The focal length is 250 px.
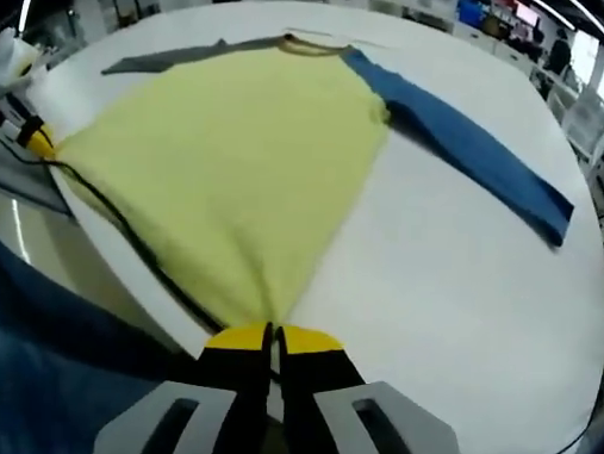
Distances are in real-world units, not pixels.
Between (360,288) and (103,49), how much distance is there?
52.48 inches

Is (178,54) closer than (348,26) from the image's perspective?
Yes

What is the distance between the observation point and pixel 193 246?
15.1 centimetres

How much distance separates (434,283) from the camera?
0.479 ft

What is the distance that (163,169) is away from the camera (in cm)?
19.2

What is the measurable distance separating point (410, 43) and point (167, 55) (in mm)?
576

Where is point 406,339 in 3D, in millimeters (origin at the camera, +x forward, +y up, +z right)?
(127, -65, 62)

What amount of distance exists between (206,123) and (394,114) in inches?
7.91

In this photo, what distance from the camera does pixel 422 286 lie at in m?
0.144

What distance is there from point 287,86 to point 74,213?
278 mm

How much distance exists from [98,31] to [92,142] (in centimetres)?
650.9

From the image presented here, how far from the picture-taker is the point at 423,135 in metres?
0.228

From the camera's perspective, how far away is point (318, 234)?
16.1 centimetres

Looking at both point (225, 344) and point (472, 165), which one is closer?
point (225, 344)

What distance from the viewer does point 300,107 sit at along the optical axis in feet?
0.802

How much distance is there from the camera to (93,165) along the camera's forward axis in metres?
0.200

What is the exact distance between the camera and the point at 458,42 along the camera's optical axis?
60.3 centimetres

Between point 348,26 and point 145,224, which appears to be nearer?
point 145,224

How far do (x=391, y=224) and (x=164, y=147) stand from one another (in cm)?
21.2

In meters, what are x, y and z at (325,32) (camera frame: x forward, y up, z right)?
(0.457, 0.445, 0.069)

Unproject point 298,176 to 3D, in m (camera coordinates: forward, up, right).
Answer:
(0.189, 0.038, -0.002)

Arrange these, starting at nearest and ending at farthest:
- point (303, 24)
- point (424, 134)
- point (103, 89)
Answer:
point (424, 134), point (103, 89), point (303, 24)

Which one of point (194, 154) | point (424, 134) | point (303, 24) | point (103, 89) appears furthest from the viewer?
point (303, 24)
